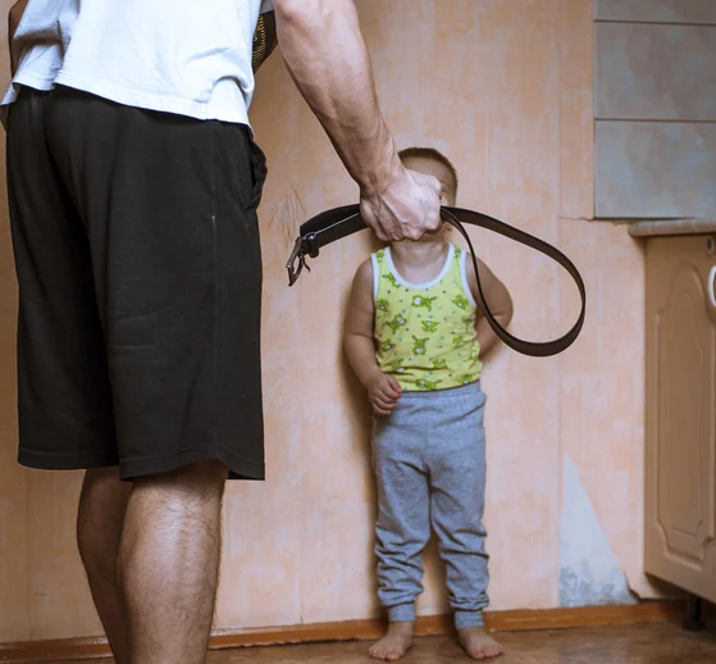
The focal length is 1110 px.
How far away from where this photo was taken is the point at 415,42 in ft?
7.59

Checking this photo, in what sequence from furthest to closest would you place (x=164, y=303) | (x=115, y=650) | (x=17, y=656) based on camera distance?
(x=17, y=656) > (x=115, y=650) > (x=164, y=303)

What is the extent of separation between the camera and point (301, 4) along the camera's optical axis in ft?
3.86

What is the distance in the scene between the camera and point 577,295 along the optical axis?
2.39 meters

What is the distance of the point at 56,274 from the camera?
4.08 ft

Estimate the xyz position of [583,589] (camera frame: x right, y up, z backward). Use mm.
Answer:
(494, -563, -2432)

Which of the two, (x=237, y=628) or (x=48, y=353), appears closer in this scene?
(x=48, y=353)

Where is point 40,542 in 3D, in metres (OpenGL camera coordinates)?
(-0.63, -0.42, -2.22)

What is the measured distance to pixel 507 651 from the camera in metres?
2.23

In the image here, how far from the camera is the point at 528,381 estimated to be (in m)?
2.38

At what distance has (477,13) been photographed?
2.33 metres

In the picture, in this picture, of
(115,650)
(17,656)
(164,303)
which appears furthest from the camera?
(17,656)

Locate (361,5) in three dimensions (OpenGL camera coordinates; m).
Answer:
(0.01, 0.67, -2.29)

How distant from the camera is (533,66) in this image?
7.73ft

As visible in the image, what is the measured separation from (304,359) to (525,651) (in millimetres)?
742

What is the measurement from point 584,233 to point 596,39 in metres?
0.41

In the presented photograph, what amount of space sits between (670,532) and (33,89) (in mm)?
1676

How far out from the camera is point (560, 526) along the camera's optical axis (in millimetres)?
2420

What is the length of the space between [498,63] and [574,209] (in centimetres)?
35

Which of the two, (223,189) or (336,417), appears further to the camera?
(336,417)

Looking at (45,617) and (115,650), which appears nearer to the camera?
(115,650)

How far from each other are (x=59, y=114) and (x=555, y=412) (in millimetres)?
1503

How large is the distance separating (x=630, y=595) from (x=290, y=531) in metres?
0.77
